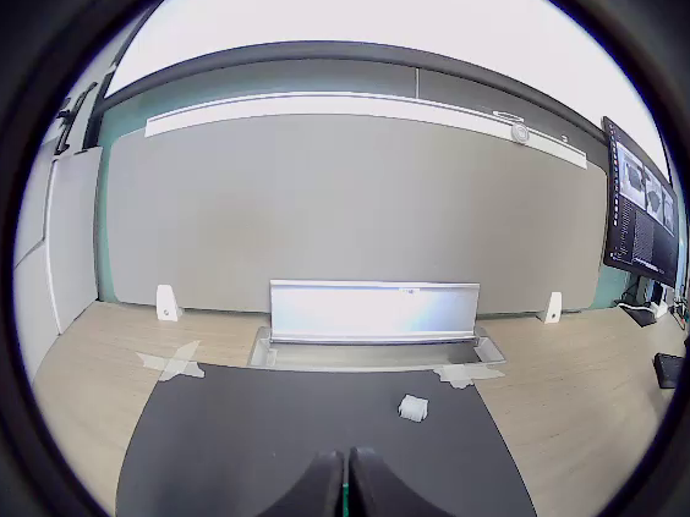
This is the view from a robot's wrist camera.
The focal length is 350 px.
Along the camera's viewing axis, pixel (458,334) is 51.1 cm out.
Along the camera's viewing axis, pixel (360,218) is 47.4 cm out.
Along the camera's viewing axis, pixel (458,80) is 48.0 cm out.
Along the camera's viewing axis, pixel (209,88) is 46.1 cm out.
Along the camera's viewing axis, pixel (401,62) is 46.3 cm out.
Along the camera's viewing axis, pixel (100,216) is 49.7 cm out.
